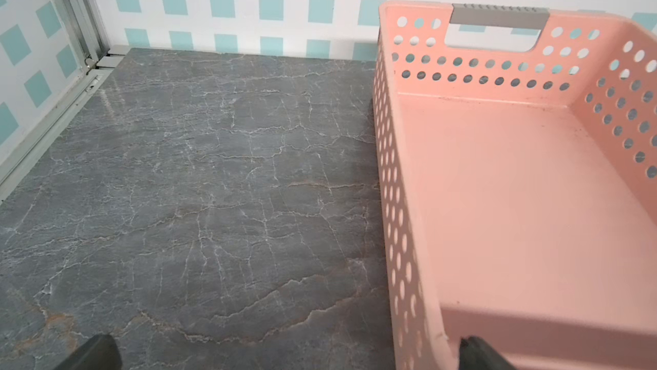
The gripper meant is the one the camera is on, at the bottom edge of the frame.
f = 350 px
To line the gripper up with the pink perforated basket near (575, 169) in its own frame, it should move 23.8 centimetres right and 4.4 centimetres down.
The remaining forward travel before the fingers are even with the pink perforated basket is 18.3 centimetres.
